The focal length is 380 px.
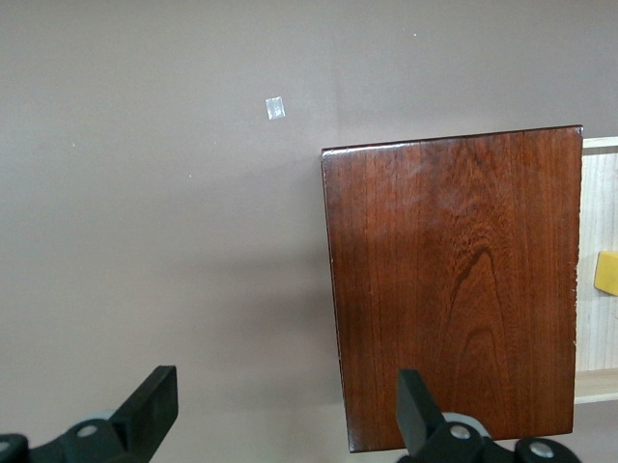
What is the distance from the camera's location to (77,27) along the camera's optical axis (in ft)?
1.751

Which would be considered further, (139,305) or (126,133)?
(139,305)

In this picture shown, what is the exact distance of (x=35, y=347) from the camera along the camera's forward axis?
619 mm

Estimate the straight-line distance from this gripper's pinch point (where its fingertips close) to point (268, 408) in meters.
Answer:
0.535

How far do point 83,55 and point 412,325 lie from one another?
23.05 inches

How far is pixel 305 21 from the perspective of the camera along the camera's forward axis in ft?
1.749

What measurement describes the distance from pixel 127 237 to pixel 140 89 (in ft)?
0.744

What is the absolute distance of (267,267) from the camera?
597 millimetres

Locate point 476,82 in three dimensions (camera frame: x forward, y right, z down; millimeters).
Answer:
(549, 243, -227)

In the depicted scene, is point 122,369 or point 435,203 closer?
point 435,203

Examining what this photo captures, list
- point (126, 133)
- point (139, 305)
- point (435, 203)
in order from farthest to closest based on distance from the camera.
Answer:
1. point (139, 305)
2. point (126, 133)
3. point (435, 203)

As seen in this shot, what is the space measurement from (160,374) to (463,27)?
23.54 inches

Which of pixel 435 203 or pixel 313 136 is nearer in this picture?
pixel 435 203

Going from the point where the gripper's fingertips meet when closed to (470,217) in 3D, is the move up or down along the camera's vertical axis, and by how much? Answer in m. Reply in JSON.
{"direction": "up", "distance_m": 0.080}

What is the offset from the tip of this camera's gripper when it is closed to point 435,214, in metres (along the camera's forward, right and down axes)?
(0.211, 0.135, -0.083)

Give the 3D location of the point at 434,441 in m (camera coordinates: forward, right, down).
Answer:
(0.101, 0.033, 0.056)

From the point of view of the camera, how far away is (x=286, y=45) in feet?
1.768

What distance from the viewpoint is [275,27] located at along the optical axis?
53.4 centimetres

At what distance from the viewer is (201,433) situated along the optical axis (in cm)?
64.9

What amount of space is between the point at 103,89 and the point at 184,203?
20.2cm

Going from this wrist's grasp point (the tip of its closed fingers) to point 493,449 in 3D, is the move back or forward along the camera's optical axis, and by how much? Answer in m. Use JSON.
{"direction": "back", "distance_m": 0.062}

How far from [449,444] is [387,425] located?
35.9 centimetres

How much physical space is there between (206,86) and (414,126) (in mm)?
315

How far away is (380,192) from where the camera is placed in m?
0.370

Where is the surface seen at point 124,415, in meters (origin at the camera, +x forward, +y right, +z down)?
(0.116, -0.059, 0.056)

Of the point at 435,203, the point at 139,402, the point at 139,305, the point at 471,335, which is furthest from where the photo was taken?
the point at 139,305

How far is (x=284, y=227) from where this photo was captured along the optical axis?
1.923 ft
